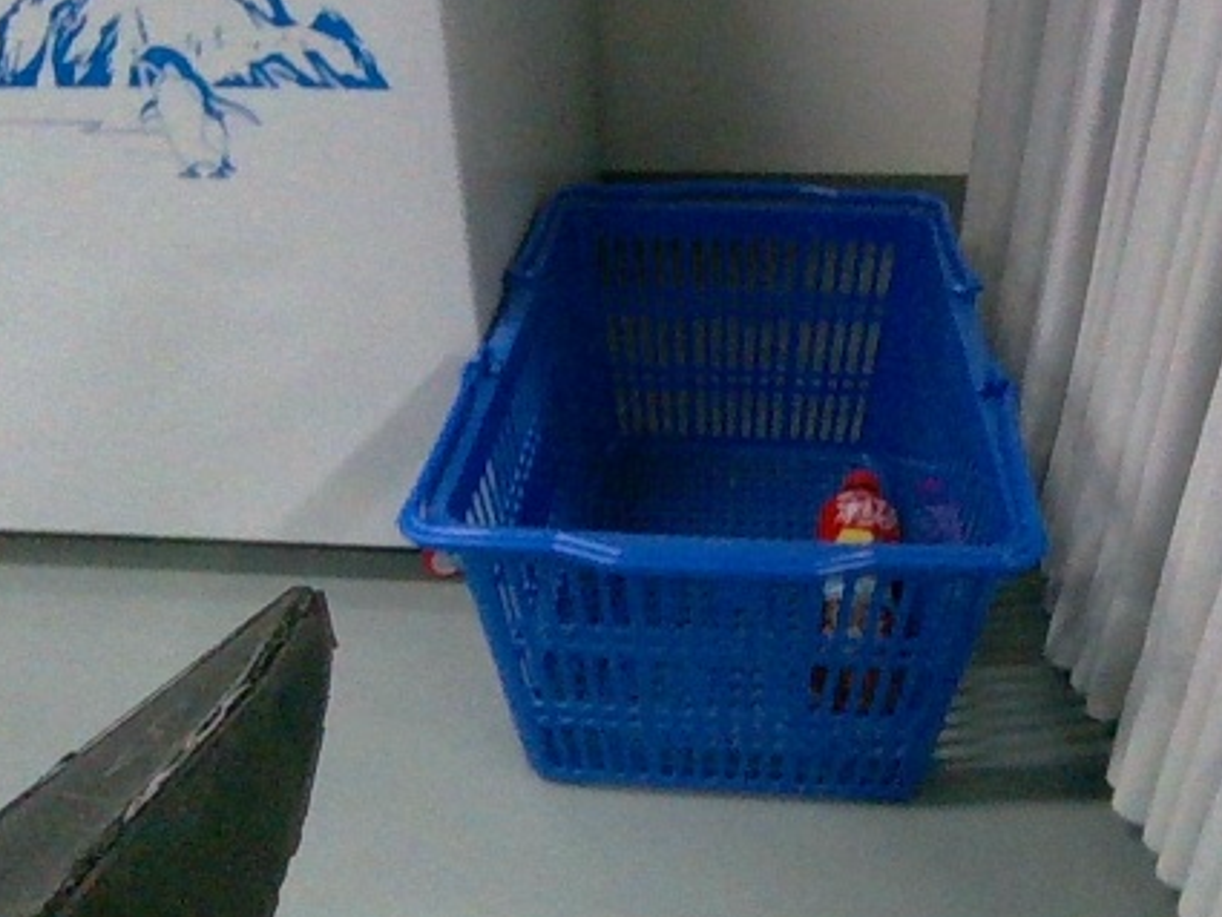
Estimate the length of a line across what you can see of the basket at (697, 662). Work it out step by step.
Actual size ≈ 33.2 cm
Edge pixels: (427, 467), (1035, 504)
Apparent size = √((1035 - 427)² + (504 - 467)²) = 609 px
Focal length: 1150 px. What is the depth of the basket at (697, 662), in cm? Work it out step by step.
Distance from the camera = focal length × actual size / apparent size = 1150 × 33.2 / 609 = 62.7 cm
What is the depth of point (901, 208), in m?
0.898
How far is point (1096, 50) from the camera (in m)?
0.711
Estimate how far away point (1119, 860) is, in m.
0.692
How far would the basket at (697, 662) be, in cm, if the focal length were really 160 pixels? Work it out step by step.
Distance from the camera = focal length × actual size / apparent size = 160 × 33.2 / 609 = 8.7 cm
